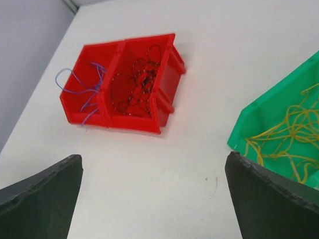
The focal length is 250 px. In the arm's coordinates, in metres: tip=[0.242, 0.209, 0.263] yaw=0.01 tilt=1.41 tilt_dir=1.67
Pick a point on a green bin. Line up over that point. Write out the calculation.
Green bin: pixel (281, 97)
Where the gripper would land: (239, 219)
Offset right in the image ≈ 0.087 m
Offset up in the image ≈ 0.138 m
Image right, in the arm's axes = (cos(yaw), sin(yaw)) = (cos(0.01), sin(0.01)) = (1.000, 0.010)
Image up, in the arm's axes = (-sin(yaw), cos(yaw)) = (-0.010, 1.000)
Move = offset right * image right + offset up * image up = 0.087 * (1.000, 0.010) + 0.138 * (-0.010, 1.000) = (0.086, 0.139) m
Goal = tip + move = (0.242, 0.209) + (0.086, 0.139) = (0.328, 0.348) m
Distance to move = sqrt(0.086^2 + 0.139^2) = 0.163 m
Lined up to begin with (within 0.02 m)? 0.163 >= 0.02, so no
